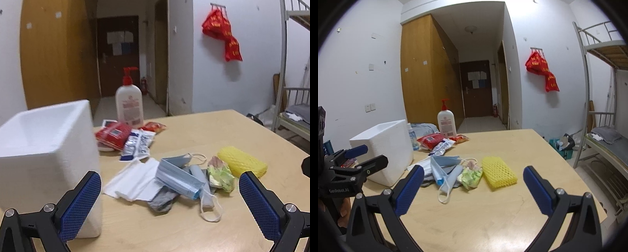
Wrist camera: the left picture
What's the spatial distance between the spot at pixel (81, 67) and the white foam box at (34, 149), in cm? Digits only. 228.3
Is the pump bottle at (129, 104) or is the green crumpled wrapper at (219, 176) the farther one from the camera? pump bottle
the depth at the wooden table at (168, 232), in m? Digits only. 0.210
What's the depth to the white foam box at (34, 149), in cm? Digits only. 13.3
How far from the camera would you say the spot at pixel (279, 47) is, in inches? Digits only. 67.5
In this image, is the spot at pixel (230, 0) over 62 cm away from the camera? Yep
